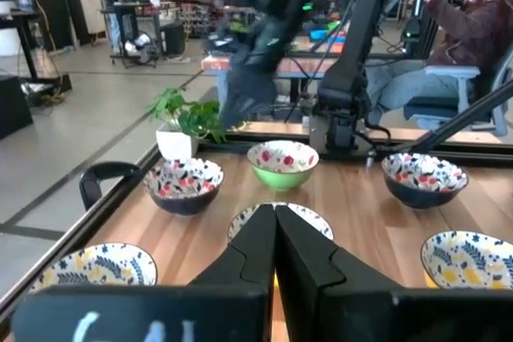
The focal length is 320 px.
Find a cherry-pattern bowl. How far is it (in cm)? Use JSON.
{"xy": [283, 159], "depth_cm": 58.9}
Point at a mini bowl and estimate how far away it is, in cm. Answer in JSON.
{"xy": [470, 259], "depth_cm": 36.4}
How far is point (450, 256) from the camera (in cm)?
36.6
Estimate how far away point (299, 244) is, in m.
0.08
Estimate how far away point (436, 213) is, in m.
0.48
